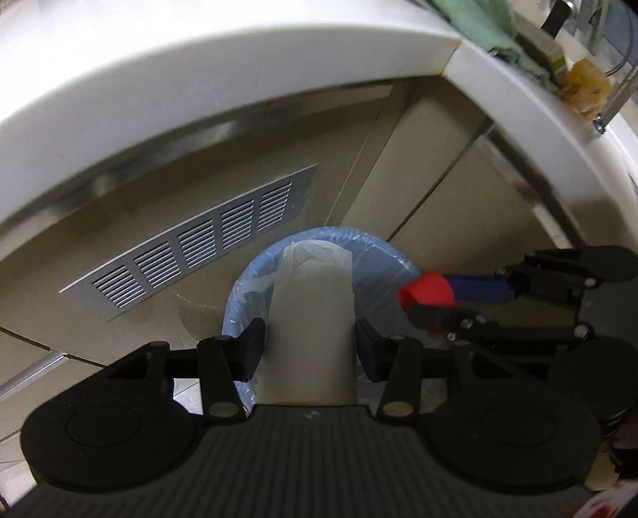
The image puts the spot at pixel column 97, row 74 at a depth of 6.2 cm.
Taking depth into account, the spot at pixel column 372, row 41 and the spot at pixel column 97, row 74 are 12.7 cm apart.
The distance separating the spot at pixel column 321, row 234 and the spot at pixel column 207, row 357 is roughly 25.8 cm.
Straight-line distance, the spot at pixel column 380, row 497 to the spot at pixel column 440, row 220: 29.7 cm.
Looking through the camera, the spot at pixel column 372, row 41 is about 12.3 cm away.
